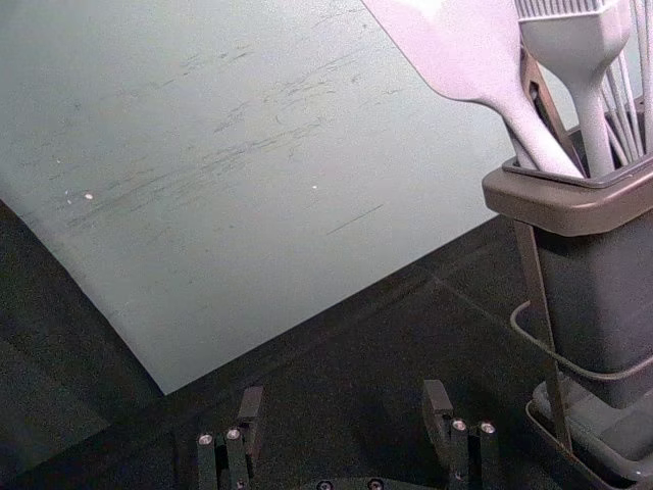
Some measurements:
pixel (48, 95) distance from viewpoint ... 53 centimeters
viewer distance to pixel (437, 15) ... 13 centimeters
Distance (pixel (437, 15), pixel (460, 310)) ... 27 centimeters
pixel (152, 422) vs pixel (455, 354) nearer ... pixel (455, 354)
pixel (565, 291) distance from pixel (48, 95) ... 63 centimeters
